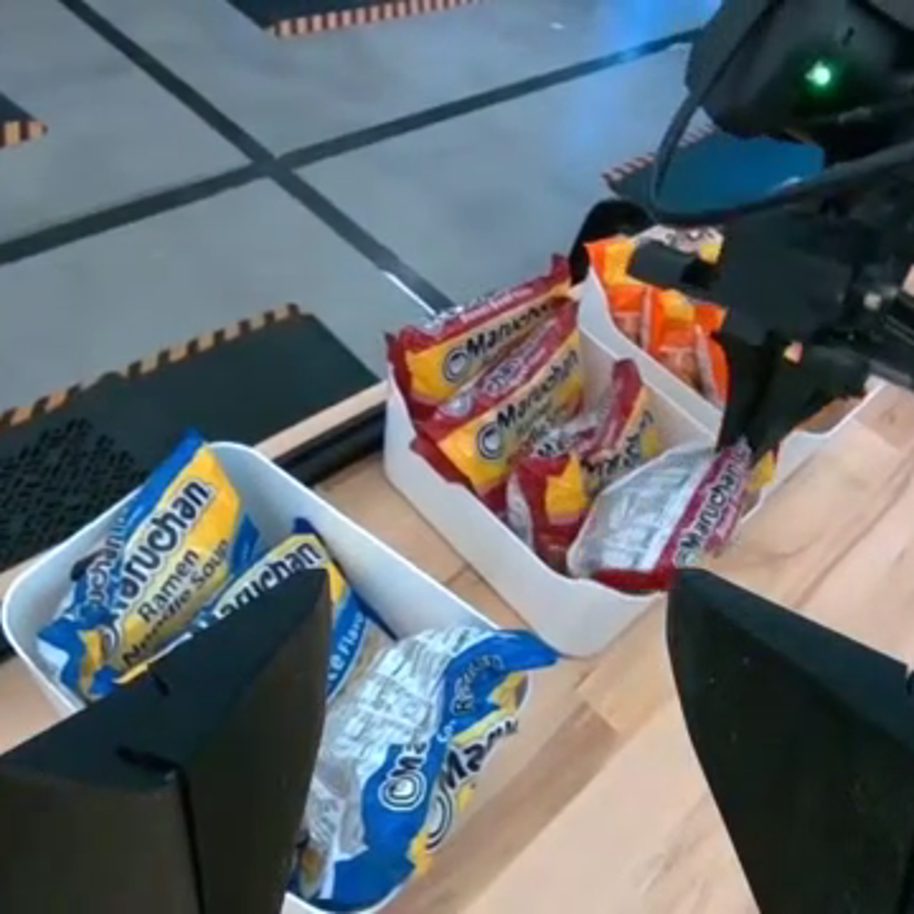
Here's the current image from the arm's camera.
Prompt: From the wrist camera view, how far is the packet near (181, 536) from the fingertips (centimetres)? Answer in JSON.
Response: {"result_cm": 26.8}

